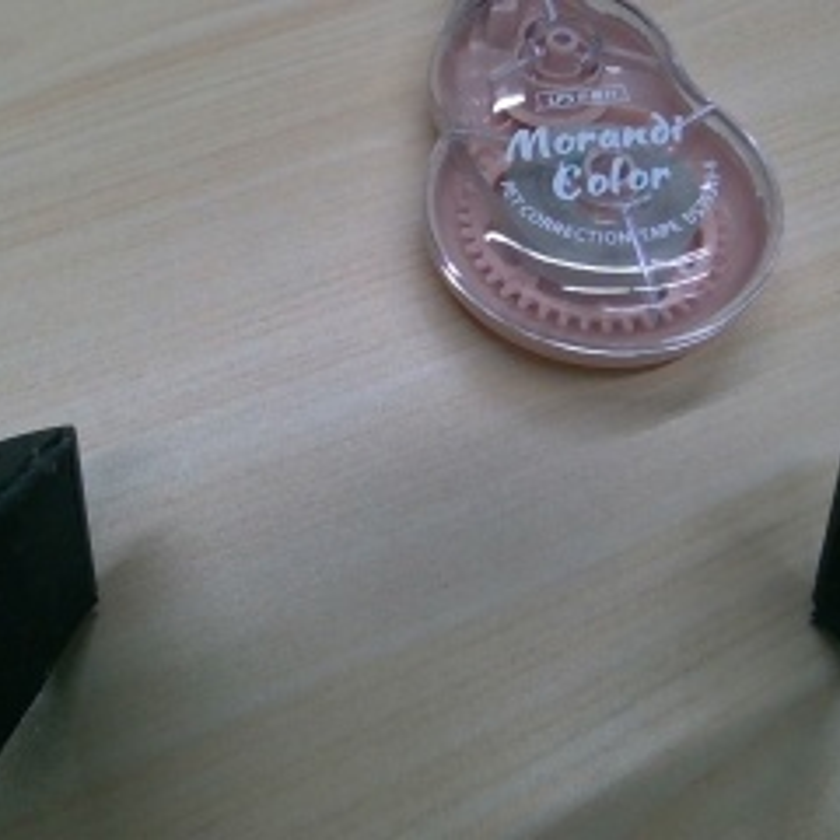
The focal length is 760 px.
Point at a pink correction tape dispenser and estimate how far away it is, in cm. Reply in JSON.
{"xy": [603, 201], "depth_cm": 10.3}
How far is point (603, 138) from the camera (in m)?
0.107
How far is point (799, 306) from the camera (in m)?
0.115
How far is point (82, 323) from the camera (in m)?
0.115
